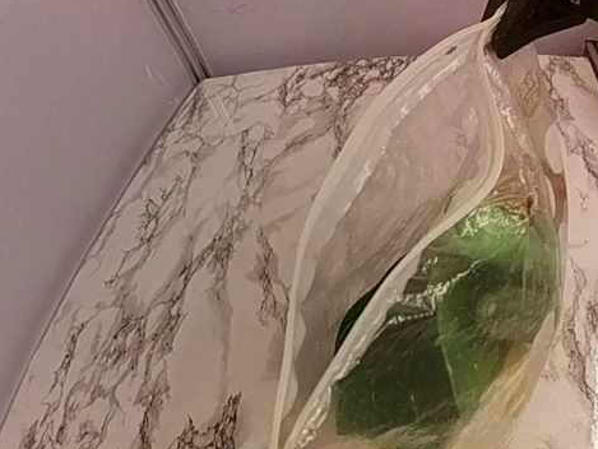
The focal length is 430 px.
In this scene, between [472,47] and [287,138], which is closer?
[472,47]

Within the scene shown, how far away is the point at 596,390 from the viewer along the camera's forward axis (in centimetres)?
27.9

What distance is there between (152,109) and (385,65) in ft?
1.358

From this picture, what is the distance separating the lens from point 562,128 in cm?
46.3

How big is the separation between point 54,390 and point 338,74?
24.48 inches

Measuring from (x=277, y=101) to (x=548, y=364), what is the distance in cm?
53.9

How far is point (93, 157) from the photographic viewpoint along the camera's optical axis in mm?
619

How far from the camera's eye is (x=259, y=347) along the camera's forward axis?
0.406 meters

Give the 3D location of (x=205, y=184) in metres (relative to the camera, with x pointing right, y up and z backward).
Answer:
(-0.130, 0.057, -0.592)

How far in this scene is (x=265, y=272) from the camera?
0.463 metres

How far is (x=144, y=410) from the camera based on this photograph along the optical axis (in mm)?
395

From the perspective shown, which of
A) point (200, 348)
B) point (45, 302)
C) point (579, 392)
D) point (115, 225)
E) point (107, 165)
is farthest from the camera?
point (107, 165)

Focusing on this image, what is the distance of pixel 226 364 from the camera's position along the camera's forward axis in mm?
405

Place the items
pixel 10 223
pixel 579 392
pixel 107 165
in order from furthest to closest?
pixel 107 165 → pixel 10 223 → pixel 579 392

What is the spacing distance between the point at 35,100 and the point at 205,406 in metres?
0.474

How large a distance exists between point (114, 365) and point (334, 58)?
614mm

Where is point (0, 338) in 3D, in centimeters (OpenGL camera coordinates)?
(-39.8, -14.9, -46.4)

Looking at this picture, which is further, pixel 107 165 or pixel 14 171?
pixel 107 165

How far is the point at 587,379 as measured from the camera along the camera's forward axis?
288mm

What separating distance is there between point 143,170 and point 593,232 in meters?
0.638

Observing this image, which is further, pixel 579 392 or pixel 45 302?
pixel 45 302

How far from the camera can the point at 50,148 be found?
1.785 feet

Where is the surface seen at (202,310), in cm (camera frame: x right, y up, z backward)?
(-10.5, -9.4, -45.5)
